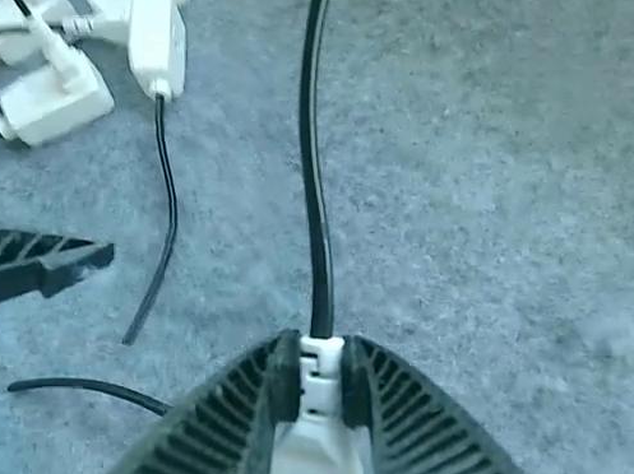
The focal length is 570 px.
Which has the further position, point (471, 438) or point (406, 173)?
point (406, 173)

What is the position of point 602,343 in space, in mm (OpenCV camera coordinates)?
(112, 42, 217)

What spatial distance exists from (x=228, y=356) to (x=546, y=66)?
20.5 cm

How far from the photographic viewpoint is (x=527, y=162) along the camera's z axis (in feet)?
0.847

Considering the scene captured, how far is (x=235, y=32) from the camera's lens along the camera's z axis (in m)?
0.322

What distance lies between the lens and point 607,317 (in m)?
0.221

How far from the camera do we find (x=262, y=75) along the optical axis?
0.305 metres

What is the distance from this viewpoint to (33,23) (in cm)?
26.8

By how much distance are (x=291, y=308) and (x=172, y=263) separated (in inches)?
2.36

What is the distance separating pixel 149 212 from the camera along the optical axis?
278mm

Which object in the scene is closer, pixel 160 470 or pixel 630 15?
pixel 160 470

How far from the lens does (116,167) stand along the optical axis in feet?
0.958

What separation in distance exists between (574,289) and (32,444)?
8.94 inches

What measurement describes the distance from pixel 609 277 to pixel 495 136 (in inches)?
3.25

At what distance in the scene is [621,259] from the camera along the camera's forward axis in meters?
0.231

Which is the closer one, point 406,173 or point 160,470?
point 160,470

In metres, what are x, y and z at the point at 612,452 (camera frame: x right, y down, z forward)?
(0.107, 0.078, 0.201)

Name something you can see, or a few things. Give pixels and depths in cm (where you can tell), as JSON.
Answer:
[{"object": "white moulded plastic plug", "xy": [310, 466], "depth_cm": 12.3}, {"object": "thin round black cord", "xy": [313, 167]}]
